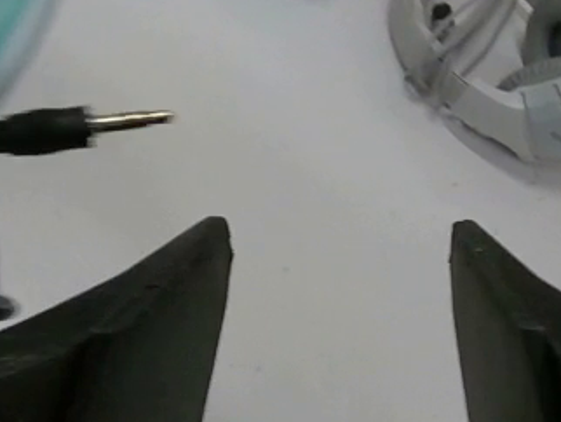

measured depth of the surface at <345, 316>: 43 centimetres
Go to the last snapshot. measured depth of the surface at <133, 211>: 40 centimetres
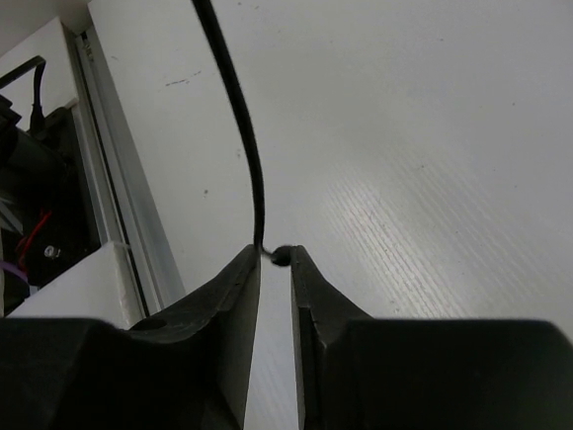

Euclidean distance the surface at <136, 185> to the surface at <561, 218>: 32 centimetres
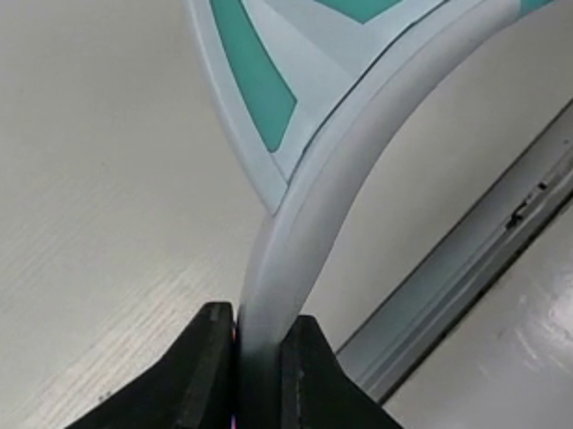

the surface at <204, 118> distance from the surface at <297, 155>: 35 centimetres
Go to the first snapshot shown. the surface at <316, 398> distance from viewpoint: 41 centimetres
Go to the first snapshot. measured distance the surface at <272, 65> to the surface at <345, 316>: 18 centimetres
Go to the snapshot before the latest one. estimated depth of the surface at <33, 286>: 34 centimetres
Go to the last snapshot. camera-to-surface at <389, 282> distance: 46 centimetres
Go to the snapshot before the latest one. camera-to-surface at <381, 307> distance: 23 centimetres
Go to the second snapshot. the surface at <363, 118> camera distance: 28 centimetres
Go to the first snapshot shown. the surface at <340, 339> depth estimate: 43 centimetres
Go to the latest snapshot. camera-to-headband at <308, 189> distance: 12 centimetres
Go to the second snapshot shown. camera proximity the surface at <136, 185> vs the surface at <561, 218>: The surface at <561, 218>
